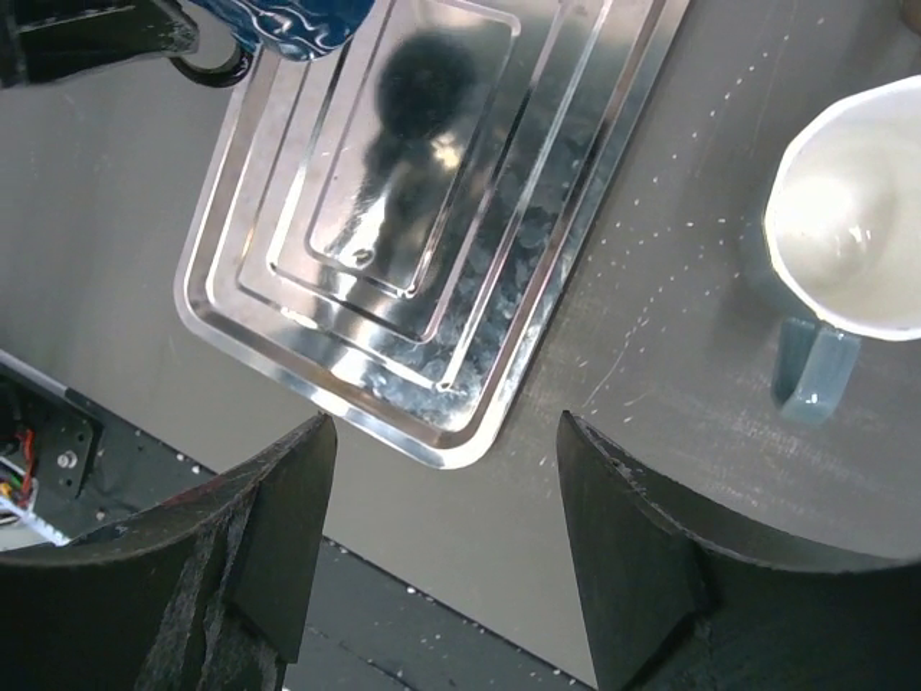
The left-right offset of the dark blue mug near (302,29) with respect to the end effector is 6.8cm to the left.
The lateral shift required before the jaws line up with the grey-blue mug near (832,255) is 19.1cm to the right.
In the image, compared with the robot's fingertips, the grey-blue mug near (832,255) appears higher.
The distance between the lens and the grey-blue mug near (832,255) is 28.0cm.
